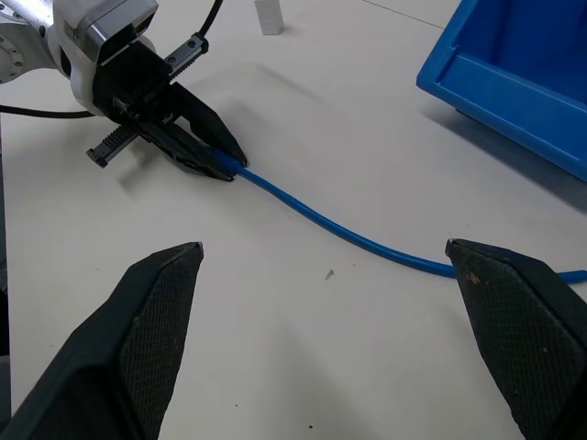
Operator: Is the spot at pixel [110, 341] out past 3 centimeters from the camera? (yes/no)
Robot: yes
